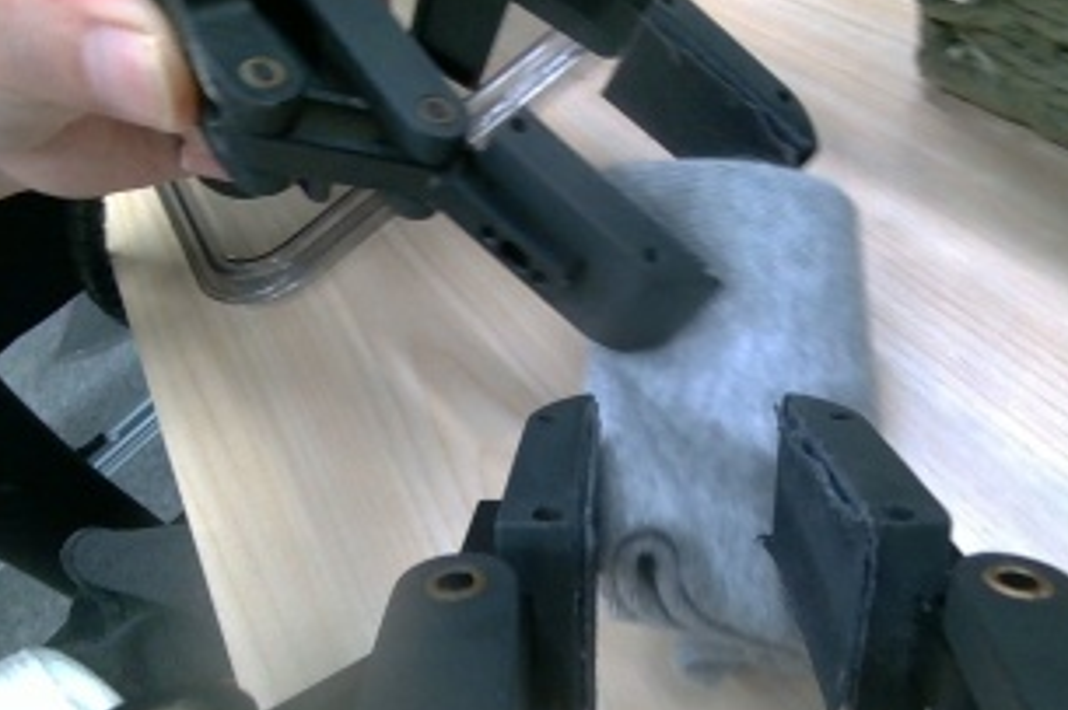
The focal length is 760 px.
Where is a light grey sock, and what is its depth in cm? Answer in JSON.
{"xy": [768, 344], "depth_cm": 9.8}
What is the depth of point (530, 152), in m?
0.107
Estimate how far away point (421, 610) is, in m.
0.061
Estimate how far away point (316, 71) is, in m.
0.107
